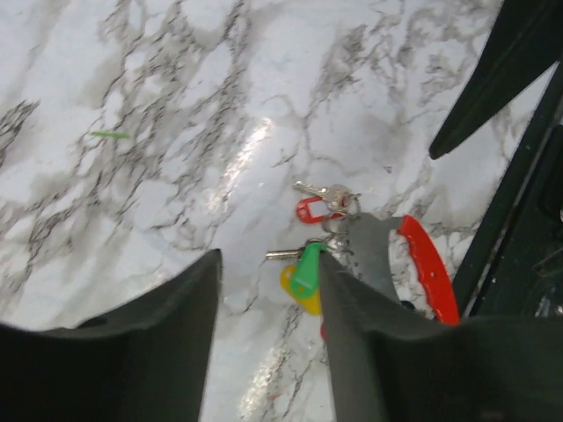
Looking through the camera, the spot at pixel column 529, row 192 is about 36 cm away.
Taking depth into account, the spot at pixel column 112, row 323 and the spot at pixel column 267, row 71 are 29 cm apart.
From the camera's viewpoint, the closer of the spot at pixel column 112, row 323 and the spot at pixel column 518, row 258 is the spot at pixel column 112, row 323.
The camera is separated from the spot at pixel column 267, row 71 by 32 cm.
